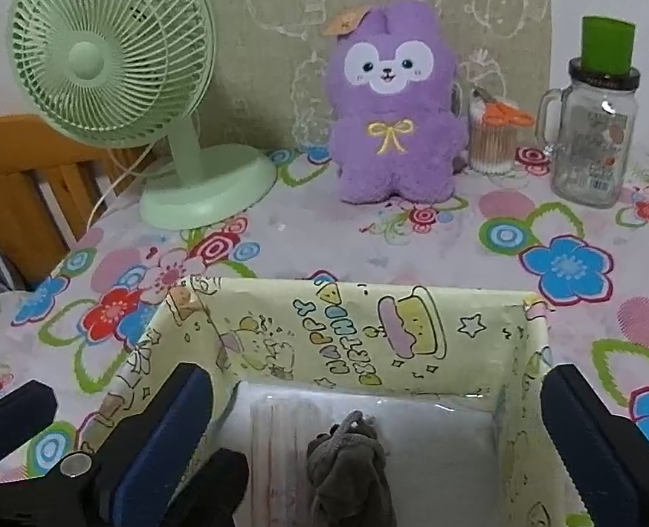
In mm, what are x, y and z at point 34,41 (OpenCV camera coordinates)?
(-274, -196, 323)

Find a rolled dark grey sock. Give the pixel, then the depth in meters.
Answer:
(350, 489), 0.181 meters

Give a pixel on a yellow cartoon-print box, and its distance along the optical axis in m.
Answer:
[363,328], 0.236 m

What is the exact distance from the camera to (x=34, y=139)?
64.2 centimetres

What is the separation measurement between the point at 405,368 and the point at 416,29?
1.165ft

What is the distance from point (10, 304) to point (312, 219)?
52.0cm

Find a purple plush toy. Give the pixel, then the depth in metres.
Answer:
(395,114), 0.417 metres

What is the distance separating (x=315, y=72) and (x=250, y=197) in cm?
17.9

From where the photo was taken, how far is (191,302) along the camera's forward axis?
251 mm

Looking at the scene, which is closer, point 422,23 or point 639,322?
point 639,322

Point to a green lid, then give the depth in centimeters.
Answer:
(607, 46), 31.1 centimeters

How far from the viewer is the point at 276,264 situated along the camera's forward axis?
410 mm

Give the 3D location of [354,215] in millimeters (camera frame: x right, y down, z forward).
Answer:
(29, -48, 454)

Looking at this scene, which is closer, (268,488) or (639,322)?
(268,488)

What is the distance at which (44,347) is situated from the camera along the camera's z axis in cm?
37.0

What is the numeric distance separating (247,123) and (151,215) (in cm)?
18.9

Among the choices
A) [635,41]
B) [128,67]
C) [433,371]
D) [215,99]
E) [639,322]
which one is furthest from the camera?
[215,99]

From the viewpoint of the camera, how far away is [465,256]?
1.245ft

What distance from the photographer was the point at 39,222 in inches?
30.72

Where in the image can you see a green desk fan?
(120, 70)

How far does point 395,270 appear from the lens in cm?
38.1

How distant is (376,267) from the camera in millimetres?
387
